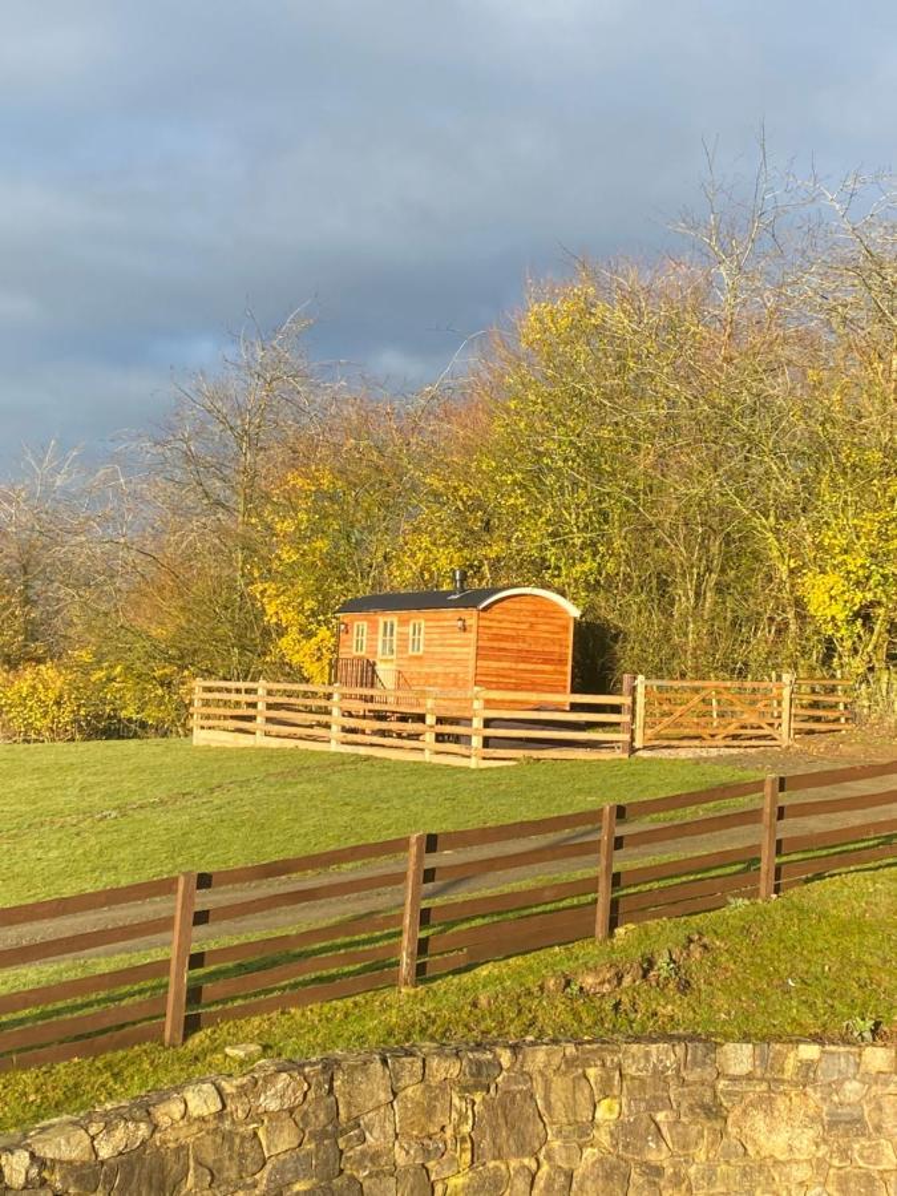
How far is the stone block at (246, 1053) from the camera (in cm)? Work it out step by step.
Opposite edges: (224, 1052), (263, 1052)
Actual size: about 22.9 cm
Size in pixels = 263 - 224 = 39 px
Focal length: about 1120 px
Distance = focal length * actual size / size in pixels = 1120 * 22.9 / 39 = 657.6 cm
